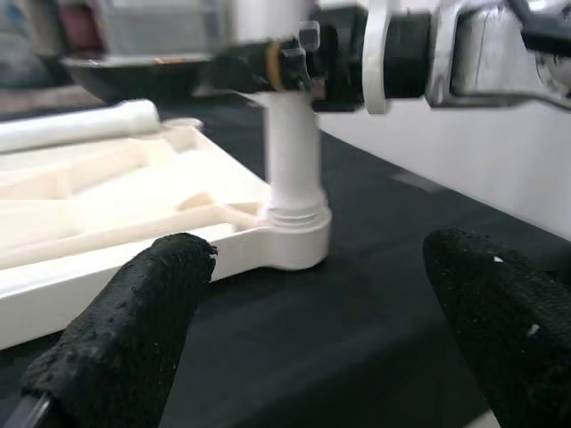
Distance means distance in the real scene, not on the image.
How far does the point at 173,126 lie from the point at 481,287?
46.6cm

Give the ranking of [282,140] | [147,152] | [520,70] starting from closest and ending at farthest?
[520,70]
[282,140]
[147,152]

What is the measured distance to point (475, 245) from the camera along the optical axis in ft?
0.268

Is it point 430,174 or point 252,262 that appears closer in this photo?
point 252,262

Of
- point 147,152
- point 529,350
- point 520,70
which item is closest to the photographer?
point 529,350

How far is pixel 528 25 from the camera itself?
0.158 meters

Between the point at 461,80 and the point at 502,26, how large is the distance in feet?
0.093

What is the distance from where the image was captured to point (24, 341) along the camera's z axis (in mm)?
196

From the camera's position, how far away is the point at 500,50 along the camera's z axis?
171mm

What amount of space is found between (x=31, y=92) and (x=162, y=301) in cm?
111.2

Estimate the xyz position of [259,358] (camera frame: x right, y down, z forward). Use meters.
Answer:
(-0.016, 0.079, 0.196)

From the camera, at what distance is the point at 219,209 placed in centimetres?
28.4

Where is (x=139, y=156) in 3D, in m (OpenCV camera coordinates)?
(-0.174, -0.065, 0.423)

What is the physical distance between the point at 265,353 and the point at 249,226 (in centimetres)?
10.1

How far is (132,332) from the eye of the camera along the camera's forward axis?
0.199 feet

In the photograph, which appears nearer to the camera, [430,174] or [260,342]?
[260,342]

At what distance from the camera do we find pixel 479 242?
0.083 m

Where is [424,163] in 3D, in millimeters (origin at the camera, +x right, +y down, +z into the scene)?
(169, -61, 454)

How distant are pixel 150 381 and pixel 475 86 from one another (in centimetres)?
19.2

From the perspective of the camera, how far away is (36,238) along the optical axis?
0.896ft

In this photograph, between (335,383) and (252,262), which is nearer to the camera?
(335,383)

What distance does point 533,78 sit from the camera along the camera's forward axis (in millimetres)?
168

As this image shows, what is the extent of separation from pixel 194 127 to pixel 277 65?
0.316 meters
